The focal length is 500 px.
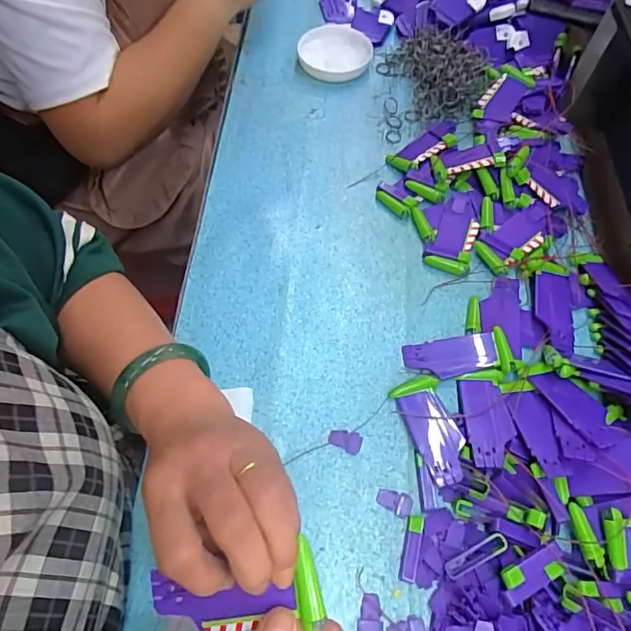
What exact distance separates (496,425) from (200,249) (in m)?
0.316

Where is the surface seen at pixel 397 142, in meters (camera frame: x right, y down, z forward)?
(0.095, -0.200, 0.575)

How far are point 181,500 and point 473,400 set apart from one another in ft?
0.877

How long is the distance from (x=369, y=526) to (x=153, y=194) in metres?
0.569

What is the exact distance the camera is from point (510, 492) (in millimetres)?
374

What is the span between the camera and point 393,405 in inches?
16.63

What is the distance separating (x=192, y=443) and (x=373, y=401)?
205 millimetres

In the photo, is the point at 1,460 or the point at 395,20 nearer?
the point at 1,460

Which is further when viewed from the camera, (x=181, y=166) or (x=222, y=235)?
(x=181, y=166)

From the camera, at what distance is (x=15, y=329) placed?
0.917 ft

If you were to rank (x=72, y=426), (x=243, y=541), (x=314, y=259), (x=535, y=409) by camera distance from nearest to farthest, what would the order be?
(x=243, y=541) → (x=72, y=426) → (x=535, y=409) → (x=314, y=259)

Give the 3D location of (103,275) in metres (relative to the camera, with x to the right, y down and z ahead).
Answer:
(-0.168, -0.032, 0.396)

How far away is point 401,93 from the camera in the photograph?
606mm

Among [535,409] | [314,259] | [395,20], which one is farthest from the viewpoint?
[395,20]

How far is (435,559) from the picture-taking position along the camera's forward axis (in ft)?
1.196

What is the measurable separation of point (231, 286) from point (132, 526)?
219 millimetres

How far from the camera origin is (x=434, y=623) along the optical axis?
0.344 m

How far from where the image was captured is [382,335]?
45.7 centimetres

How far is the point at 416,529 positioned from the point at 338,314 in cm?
19.4

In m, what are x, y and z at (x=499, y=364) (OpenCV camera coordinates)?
(0.159, 0.042, 0.430)

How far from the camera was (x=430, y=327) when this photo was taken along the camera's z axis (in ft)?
1.513

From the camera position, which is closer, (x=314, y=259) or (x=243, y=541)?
(x=243, y=541)

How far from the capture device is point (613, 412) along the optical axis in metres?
0.405
